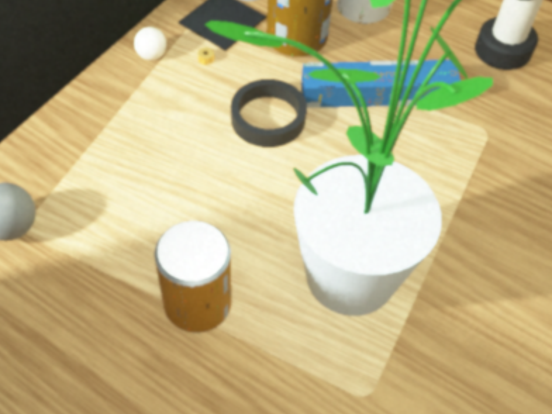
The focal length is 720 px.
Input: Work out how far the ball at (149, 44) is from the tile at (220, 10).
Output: 14.2 cm
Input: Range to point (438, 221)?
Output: 70.0 cm
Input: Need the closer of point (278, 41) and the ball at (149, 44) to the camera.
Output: Point (278, 41)
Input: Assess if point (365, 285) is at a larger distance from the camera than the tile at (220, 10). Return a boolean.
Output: False
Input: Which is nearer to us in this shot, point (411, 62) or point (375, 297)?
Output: Point (375, 297)
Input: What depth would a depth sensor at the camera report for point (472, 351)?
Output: 76.1 cm
